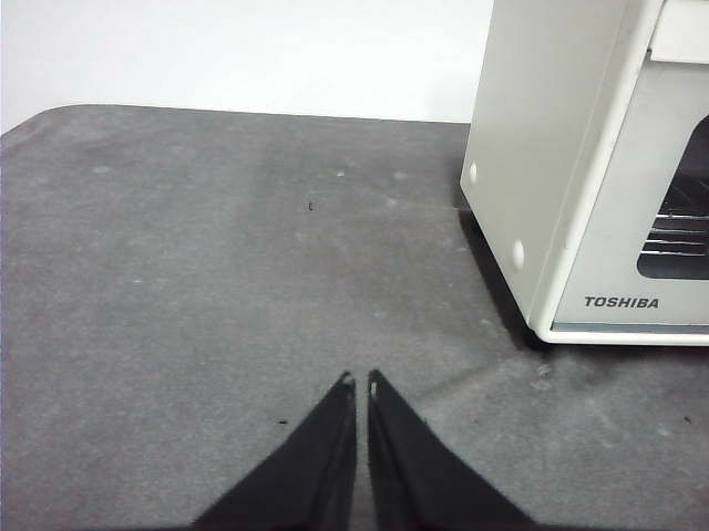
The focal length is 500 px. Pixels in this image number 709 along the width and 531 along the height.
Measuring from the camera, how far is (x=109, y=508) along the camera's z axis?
0.215 metres

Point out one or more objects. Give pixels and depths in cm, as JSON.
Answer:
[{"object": "bare desk", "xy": [201, 254], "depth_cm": 38.3}]

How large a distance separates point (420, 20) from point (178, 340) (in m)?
0.518

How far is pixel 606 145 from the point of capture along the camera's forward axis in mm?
219

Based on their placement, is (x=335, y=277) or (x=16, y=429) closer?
(x=16, y=429)

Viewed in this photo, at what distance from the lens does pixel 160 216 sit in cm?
42.9

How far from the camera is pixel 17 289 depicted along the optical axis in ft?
1.102

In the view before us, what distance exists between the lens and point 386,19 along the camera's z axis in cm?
63.3

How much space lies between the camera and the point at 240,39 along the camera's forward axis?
2.094 feet

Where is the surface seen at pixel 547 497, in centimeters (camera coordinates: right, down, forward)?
(8.5, 10.6, 23.1)

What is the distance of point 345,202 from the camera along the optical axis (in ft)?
1.554

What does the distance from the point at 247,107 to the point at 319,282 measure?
414mm

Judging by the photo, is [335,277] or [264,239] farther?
[264,239]

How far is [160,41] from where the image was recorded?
636 mm

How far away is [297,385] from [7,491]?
137 mm

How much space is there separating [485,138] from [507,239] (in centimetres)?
9.3

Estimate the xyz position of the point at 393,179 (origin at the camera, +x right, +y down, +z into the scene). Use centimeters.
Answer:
(3.3, -9.1, 52.6)

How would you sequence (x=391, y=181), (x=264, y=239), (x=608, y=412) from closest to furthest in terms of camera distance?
(x=608, y=412) → (x=264, y=239) → (x=391, y=181)
